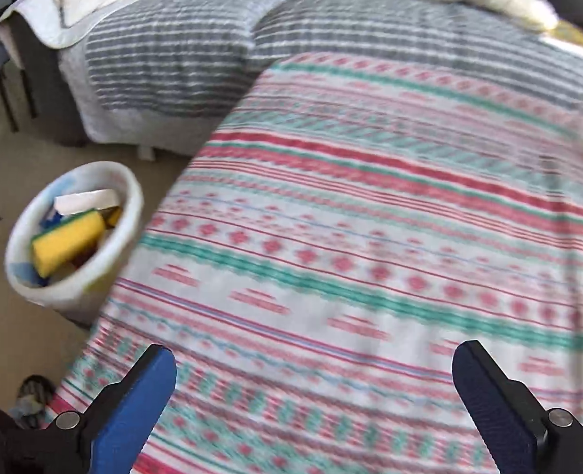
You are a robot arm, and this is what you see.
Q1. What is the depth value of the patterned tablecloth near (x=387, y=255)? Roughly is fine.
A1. roughly 25cm

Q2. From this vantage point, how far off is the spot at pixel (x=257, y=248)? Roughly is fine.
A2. roughly 27cm

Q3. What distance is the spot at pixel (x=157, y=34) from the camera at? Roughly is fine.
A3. roughly 54cm

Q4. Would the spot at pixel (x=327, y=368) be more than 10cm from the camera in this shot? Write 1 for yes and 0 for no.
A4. 1

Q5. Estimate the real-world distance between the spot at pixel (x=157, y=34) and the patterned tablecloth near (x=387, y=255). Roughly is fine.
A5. roughly 60cm

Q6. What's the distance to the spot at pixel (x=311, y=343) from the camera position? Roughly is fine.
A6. roughly 22cm

